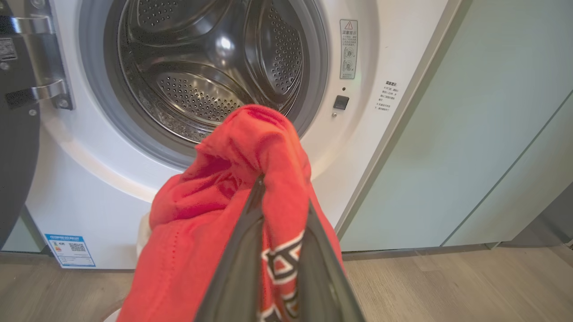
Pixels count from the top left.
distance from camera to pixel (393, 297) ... 0.62 m.
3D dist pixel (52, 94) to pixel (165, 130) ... 0.14 m.
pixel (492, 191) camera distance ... 0.60 m.
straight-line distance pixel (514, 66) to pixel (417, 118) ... 0.20 m.
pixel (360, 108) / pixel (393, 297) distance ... 0.58 m.
